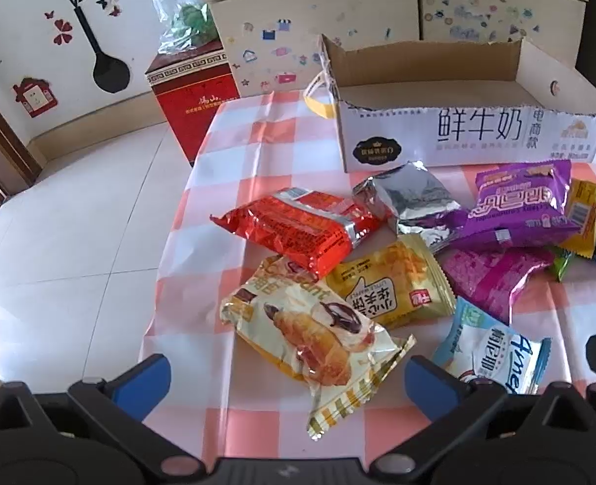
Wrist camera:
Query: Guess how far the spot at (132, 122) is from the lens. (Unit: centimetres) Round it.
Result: 106
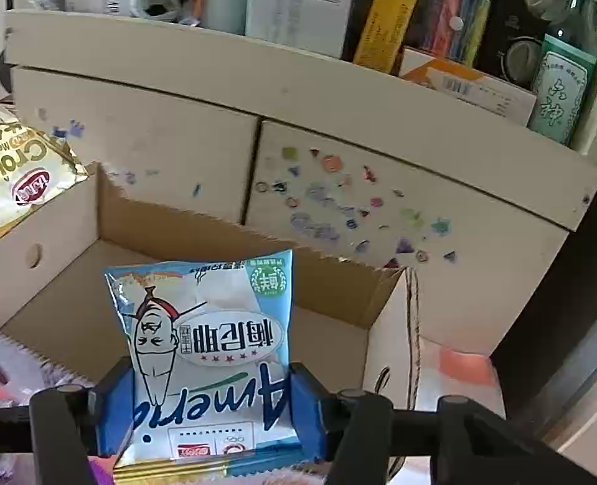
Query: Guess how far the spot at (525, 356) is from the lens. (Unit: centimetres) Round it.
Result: 47
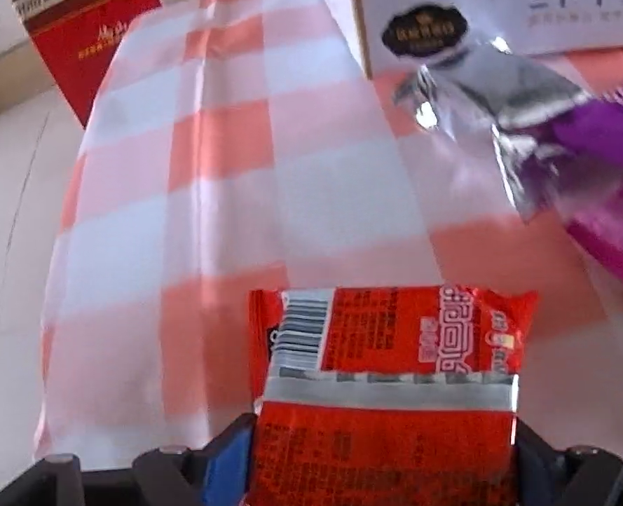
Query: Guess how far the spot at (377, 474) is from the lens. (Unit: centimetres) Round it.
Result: 12
